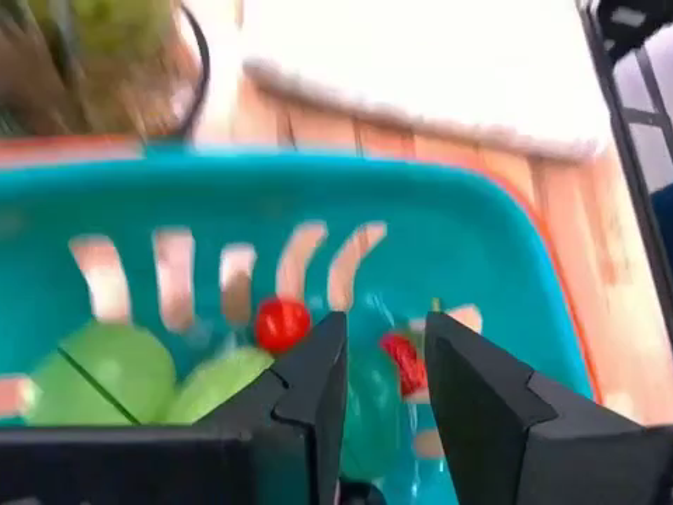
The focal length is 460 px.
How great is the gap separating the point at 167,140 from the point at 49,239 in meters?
0.055

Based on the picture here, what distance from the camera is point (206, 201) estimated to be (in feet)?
0.471

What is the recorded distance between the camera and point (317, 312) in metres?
0.218

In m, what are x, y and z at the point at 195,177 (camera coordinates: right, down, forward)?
(-0.040, -0.021, 0.129)

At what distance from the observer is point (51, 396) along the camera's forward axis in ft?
0.516

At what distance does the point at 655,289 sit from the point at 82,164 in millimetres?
359

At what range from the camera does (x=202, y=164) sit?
127 millimetres

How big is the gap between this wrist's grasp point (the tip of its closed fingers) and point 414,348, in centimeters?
10.1

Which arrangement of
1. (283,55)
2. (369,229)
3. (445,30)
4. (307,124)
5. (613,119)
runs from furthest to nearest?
(613,119), (445,30), (307,124), (283,55), (369,229)

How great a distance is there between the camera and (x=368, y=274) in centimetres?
22.4

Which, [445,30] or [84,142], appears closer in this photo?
[84,142]

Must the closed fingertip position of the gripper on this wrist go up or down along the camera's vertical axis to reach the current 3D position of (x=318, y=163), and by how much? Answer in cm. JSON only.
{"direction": "up", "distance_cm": 4.7}

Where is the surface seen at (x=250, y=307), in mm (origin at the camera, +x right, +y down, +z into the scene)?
(-40, 26, 213)

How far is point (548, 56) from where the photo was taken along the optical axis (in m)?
0.325

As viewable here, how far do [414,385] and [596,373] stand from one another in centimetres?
15.4

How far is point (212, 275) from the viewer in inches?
7.80

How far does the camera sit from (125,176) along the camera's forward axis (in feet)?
0.399

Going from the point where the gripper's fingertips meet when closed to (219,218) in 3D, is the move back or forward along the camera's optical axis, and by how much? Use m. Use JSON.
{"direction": "forward", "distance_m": 0.047}

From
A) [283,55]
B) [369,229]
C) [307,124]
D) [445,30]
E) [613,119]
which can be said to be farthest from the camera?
[613,119]

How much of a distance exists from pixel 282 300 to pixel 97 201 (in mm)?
96

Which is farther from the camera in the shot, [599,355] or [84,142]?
[599,355]

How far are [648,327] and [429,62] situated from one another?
0.766ft

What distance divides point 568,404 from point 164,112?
0.159 m

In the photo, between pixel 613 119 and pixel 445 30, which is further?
pixel 613 119

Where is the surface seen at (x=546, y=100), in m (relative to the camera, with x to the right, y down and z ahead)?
(0.144, -0.104, 0.306)

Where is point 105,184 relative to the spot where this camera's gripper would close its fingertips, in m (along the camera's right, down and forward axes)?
(-0.075, -0.038, 0.013)

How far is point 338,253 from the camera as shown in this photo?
0.681 feet
